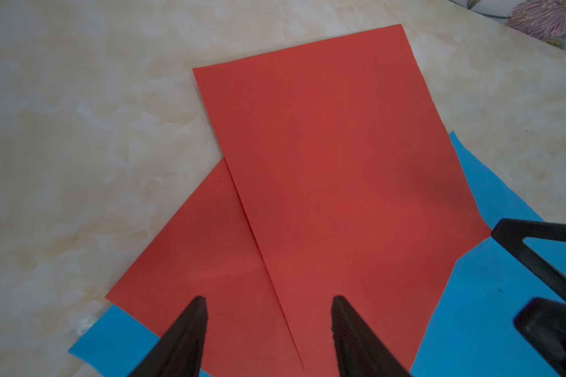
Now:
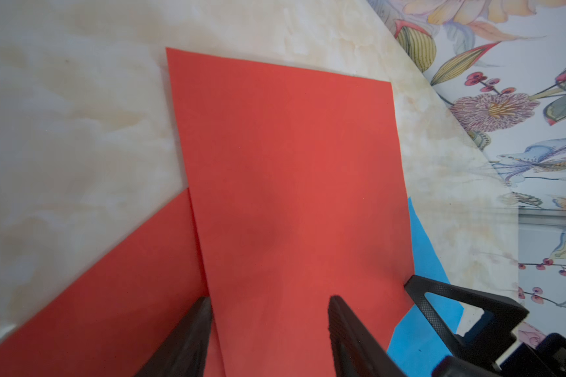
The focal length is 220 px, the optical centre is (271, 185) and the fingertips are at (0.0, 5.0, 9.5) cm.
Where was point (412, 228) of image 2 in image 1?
[465, 163]
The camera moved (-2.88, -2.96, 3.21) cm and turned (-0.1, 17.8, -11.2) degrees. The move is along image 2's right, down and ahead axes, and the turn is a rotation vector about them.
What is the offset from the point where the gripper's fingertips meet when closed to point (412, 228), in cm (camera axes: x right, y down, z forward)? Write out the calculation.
Same point in image 1: (465, 163)
Lens distortion: small
Without the rotation = (465, 163) rotated by (0.1, -17.8, 11.2) degrees = (368, 192)
Parallax in x = 368 − 412 = -44 px
Pixels from centre = 368 − 271 = 97 px
Depth = (focal length × move right − pixels from centre × move ahead) / parallax = (220 × (-2.88) − 97 × 3.21) / (-44) = (-633.6 − 311.37) / (-44) = -944.97 / (-44) = 21.5 cm
Right of the camera ≈ 13.8 cm
Down from the camera ≈ 3.9 cm
Offset = (right, down, depth) − fingertips = (13.8, 3.9, 21.5) − (0.0, 5.0, 9.5) = (13.8, -1.1, 12.0) cm
Between the fingers? no
